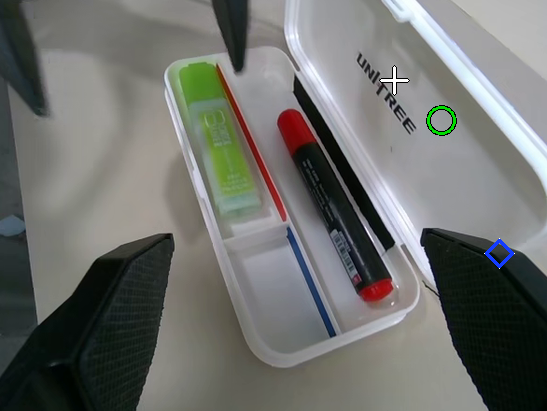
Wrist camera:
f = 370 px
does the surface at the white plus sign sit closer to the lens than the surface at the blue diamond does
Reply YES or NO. NO.
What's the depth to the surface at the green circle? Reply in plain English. Its depth is about 5.7 in.
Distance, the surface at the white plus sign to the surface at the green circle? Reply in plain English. Roughly 1.3 in in a straight line.
